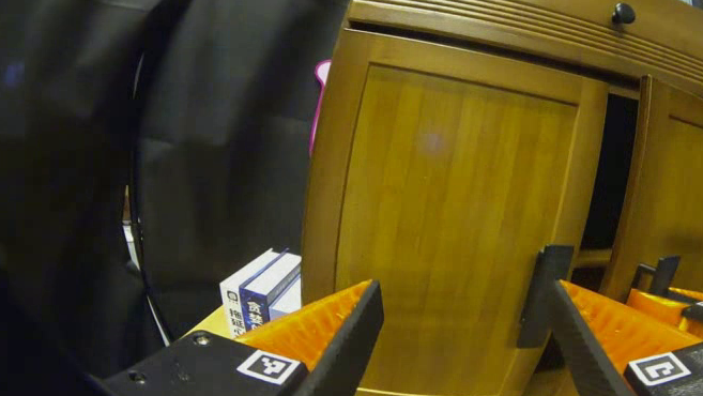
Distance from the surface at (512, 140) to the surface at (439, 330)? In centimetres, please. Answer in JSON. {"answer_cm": 23.2}
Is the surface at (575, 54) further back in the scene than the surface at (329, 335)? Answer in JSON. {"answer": true}
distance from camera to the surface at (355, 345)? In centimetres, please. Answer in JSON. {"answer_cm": 12.6}
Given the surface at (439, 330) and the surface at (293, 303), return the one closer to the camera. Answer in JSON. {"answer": "surface at (439, 330)"}
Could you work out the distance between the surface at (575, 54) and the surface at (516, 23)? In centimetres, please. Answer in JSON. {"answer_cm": 6.5}
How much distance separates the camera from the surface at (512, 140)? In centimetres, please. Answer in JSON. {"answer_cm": 26.9}
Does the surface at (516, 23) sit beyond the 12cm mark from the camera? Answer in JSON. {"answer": true}
